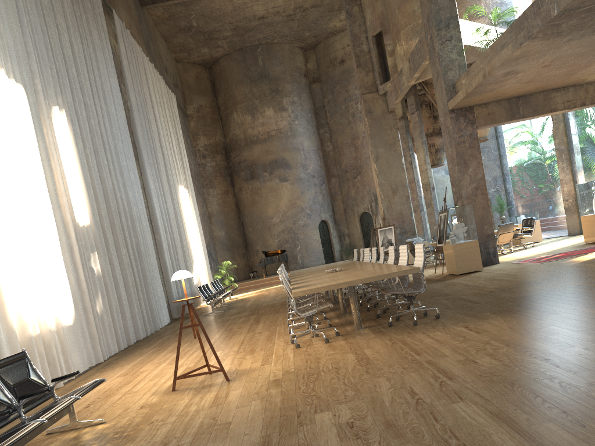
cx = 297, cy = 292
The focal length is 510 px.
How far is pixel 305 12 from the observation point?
22609 mm

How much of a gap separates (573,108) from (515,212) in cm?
1829

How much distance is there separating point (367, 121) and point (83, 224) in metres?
13.1

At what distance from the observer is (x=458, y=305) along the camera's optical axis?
7.51m

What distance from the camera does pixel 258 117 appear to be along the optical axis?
83.0 ft

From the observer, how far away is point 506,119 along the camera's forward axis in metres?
12.2

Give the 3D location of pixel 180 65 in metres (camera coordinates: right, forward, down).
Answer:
(-5.77, 25.30, -11.24)

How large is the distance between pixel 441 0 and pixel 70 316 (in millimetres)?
10836

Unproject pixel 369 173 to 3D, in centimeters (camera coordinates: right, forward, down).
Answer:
(366, 2582, -597)

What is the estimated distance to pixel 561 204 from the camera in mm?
34671

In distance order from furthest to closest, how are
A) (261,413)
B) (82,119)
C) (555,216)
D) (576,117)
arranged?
(576,117), (555,216), (82,119), (261,413)

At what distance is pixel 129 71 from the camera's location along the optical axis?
14.3 meters

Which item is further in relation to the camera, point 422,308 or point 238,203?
point 238,203

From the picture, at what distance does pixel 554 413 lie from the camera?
301 centimetres

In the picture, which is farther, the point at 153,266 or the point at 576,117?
the point at 576,117

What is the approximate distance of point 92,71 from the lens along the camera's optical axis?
1109cm

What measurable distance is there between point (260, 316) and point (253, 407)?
23.0 ft

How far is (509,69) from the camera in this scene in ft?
32.0

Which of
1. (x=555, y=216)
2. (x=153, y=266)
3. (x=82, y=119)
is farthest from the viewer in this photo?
(x=555, y=216)

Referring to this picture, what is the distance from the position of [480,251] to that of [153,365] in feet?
27.9

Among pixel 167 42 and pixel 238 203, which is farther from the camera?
pixel 238 203

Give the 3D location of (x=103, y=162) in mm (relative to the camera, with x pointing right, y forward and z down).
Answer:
(-4037, 10638, -2704)

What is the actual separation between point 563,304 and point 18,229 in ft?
22.7
